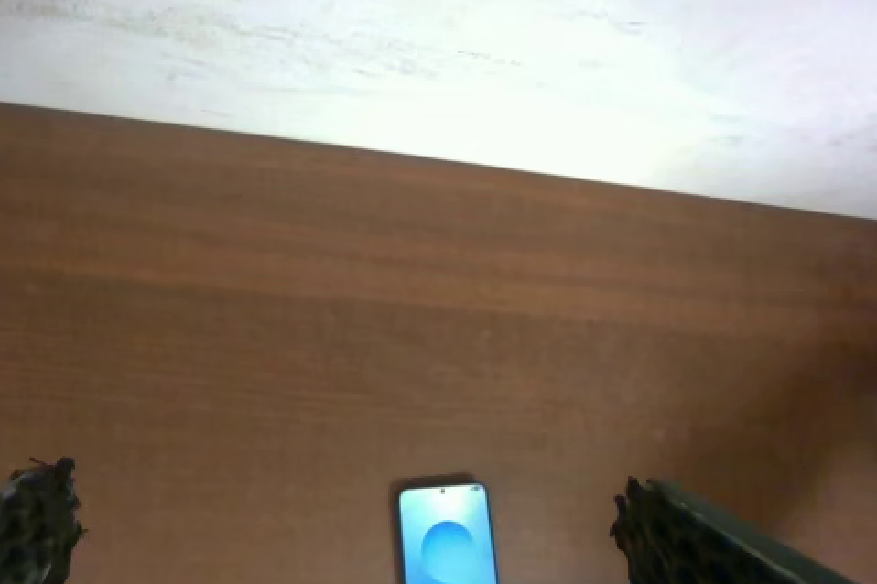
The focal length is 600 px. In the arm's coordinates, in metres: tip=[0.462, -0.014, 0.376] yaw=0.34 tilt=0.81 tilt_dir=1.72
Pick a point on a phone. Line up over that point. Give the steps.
Phone: pixel (445, 529)
Spot straight below the gripper: (259, 503)
Error right in the picture ≈ 0.146 m
Error up in the picture ≈ -0.019 m
Picture right, in the arm's axes = (cos(yaw), sin(yaw)) = (cos(0.34), sin(0.34)) = (0.943, 0.333)
Picture up, in the arm's axes = (-sin(yaw), cos(yaw)) = (-0.333, 0.943)
Move = error right × picture right + error up × picture up = 0.146 × (0.943, 0.333) + (-0.019) × (-0.333, 0.943) = (0.144, 0.031) m
Target = tip + move = (0.462, -0.014) + (0.144, 0.031) = (0.606, 0.017) m
Length of the move = √(0.144² + 0.031²) = 0.147 m
Lined up before the move (within 0.02 m)? 0.147 ≥ 0.02, so no
